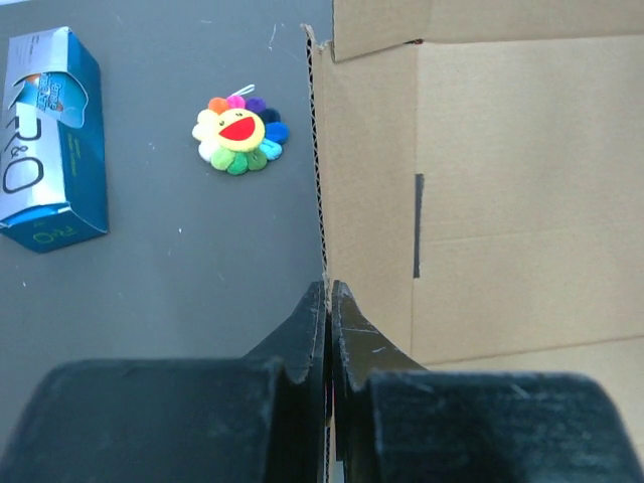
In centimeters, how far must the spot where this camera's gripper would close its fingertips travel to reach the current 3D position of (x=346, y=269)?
3.0

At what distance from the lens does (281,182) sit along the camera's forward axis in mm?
304

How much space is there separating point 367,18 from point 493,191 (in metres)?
0.103

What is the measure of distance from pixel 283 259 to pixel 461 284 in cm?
12.1

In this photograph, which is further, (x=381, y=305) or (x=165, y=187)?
(x=165, y=187)

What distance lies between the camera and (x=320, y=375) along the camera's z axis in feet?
0.246

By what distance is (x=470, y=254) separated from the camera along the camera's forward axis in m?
0.205

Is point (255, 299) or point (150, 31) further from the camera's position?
point (150, 31)

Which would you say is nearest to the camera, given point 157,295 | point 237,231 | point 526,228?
point 526,228

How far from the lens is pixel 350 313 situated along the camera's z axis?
4.36 inches

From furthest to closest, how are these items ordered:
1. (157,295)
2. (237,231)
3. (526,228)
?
(237,231) > (157,295) > (526,228)

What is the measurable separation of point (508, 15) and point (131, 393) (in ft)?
0.667

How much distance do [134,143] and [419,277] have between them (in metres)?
0.254

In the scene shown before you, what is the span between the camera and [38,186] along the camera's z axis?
0.781ft

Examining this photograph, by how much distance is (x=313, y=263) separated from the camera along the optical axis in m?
0.273

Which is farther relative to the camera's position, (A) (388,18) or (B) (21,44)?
(B) (21,44)

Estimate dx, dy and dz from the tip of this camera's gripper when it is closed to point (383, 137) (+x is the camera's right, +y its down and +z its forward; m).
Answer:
(0.024, -0.065, 0.022)

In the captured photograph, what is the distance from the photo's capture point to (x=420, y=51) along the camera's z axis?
0.562 feet

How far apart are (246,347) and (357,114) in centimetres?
15.7

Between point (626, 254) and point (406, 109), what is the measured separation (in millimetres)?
157

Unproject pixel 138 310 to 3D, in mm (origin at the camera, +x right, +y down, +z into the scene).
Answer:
(-121, 44, 251)

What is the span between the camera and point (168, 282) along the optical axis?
0.261 metres

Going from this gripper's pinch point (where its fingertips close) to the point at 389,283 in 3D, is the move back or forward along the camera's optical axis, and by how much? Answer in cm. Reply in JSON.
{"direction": "forward", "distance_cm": 4.5}

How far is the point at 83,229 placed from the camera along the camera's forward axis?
10.20 inches

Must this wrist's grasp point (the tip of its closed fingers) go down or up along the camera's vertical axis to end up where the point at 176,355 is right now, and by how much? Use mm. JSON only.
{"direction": "down", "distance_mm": 50}

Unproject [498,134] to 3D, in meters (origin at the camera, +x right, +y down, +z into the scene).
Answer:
(0.083, -0.052, 0.189)

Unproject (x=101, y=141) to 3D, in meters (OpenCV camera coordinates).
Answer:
(-0.181, -0.081, 0.312)
